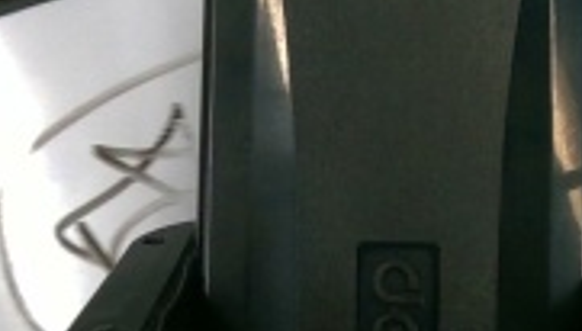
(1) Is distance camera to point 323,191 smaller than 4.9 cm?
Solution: no
